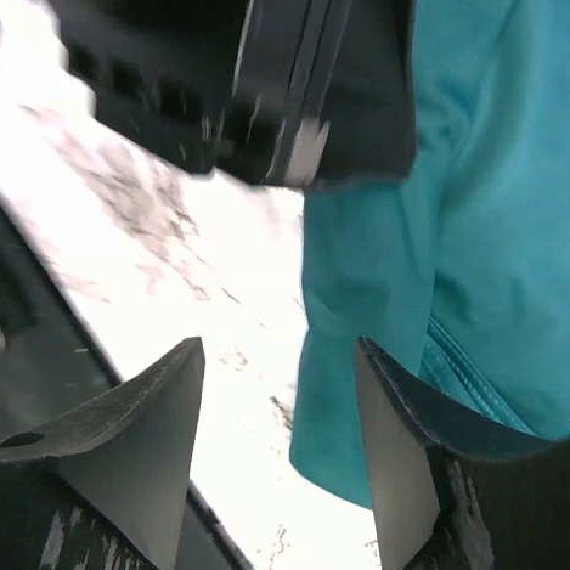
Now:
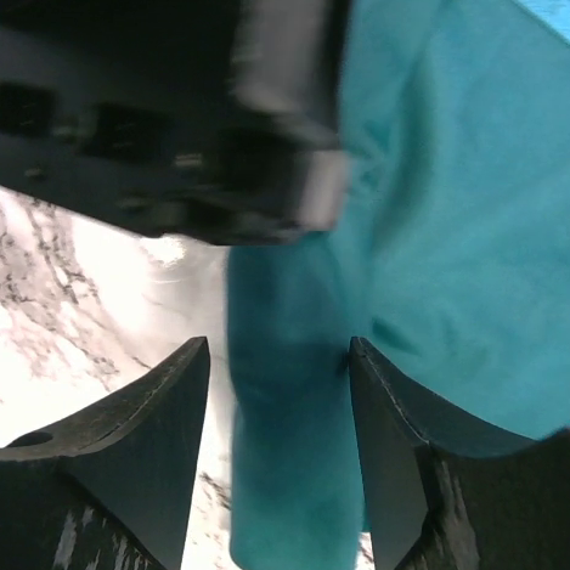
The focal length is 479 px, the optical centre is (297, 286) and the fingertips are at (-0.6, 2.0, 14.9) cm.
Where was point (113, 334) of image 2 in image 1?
[209, 268]
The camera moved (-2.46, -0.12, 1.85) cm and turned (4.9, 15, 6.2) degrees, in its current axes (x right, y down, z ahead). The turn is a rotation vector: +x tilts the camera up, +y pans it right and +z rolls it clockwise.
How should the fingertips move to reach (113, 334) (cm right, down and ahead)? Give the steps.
Same point in image 1: (209, 268)
Lens distortion: small
Corrected for the turn = (209, 268) rotated by (-4.9, -15, -6.2) degrees = (70, 327)
Disparity in x = 70 - 113 = -43 px
Pixels from centre = 70 - 297 = -227 px
Depth = (focal length · move right - pixels from centre · move ahead) / disparity = (479 · (-2.46) - (-227) · 1.85) / (-43) = (-1178.34 - (-419.95)) / (-43) = -758.39 / (-43) = 17.6 cm
Right of the camera = (x - centre x) · depth / focal length = (113 - 297) · 17.6 / 479 = -6.8 cm
Down from the camera = (y - centre y) · depth / focal length = (334 - 286) · 17.6 / 479 = 1.8 cm
From the fingertips = (right, down, depth) - fingertips = (-6.8, 1.8, 17.6) - (-0.6, 2.0, 14.9) = (-6.2, -0.2, 2.7) cm
Would closing now pinch that exact spot? no
